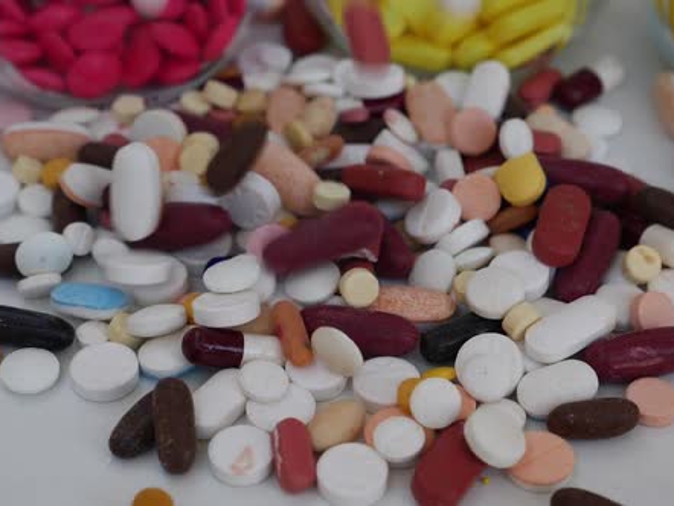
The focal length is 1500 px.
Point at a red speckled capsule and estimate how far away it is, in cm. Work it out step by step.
Position in the image: (328, 240)
Edges: (264, 261), (381, 221)
Size in pixels = √((381 - 264)² + (261 - 221)²) = 124 px
Real size ≈ 1.9 cm
Depth = focal length × real size / size in pixels = 1500 × 1.9 / 124 = 23.0 cm
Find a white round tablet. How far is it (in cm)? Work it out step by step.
Position in the image: (104, 372)
Edges: (70, 378), (138, 366)
Size in pixels = √((138 - 70)² + (378 - 366)²) = 69 px
Real size ≈ 1.0 cm
Depth = focal length × real size / size in pixels = 1500 × 1.0 / 69 = 21.7 cm
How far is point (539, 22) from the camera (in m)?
0.280
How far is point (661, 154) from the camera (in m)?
0.277
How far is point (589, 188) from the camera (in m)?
0.251
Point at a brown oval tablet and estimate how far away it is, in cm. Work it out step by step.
Position in the image: (593, 418)
Edges: (548, 422), (638, 415)
Size in pixels = √((638 - 548)² + (422 - 415)²) = 90 px
Real size ≈ 1.3 cm
Depth = focal length × real size / size in pixels = 1500 × 1.3 / 90 = 21.7 cm
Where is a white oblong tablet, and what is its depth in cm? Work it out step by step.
Position in the image: (218, 403)
Edges: (200, 438), (235, 369)
Size in pixels = √((235 - 200)² + (438 - 369)²) = 77 px
Real size ≈ 1.1 cm
Depth = focal length × real size / size in pixels = 1500 × 1.1 / 77 = 21.4 cm
